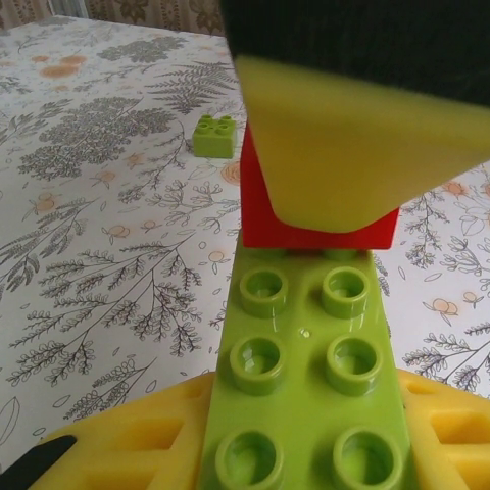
In a depth map coloured red for near and blue for far, would the long green brick at (307, 347) be bluer than the small green brick at (214, 136)?

no

Rebuilding this photo as paper cutout layers, should the long green brick at (307, 347) be placed in front of the small green brick at (214, 136)?

yes

Scanning the image left to right, which of the small green brick at (214, 136) or the long green brick at (307, 347) would the arm reach last?

the long green brick

